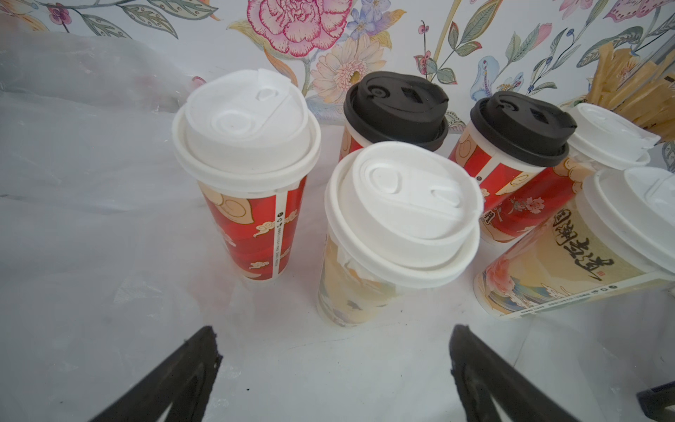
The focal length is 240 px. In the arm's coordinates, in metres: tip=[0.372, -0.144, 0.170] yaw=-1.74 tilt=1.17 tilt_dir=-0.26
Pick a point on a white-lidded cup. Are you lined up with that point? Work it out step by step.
White-lidded cup: at (404, 201)
Spot straight below the gripper: (299, 382)
Offset right in the picture ≈ 0.031 m
Offset up in the picture ≈ 0.054 m
Picture right, in the arm's axes = (cos(yaw), sin(yaw)) = (cos(-1.74), sin(-1.74)) = (-0.168, -0.986)
Picture up, in the arm's axes = (-sin(yaw), cos(yaw)) = (0.986, -0.168)
Move = offset right × picture right + offset up × picture up = 0.031 × (-0.168, -0.986) + 0.054 × (0.986, -0.168) = (0.048, -0.040) m
New position = tip + move = (0.372, -0.144) + (0.048, -0.040) = (0.420, -0.184) m
Distance to move = √(0.048² + (-0.040)²) = 0.062 m
Lined up (within 0.02 m)? 0.062 ≥ 0.02, so no
